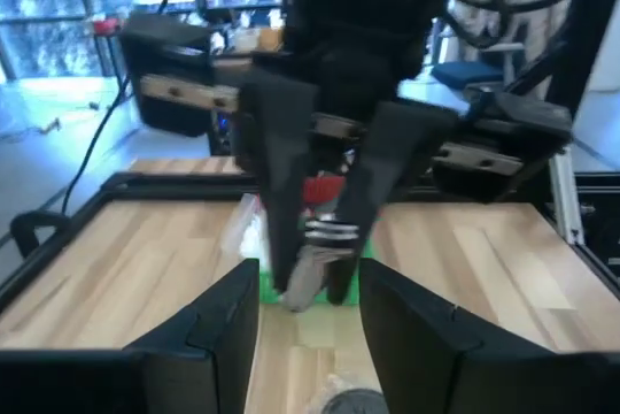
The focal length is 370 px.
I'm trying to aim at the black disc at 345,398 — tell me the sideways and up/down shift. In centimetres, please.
4.7 to the right, 21.3 down

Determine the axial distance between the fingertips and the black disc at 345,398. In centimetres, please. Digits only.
15.6

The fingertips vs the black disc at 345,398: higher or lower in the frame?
higher

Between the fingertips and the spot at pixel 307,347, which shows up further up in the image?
the fingertips

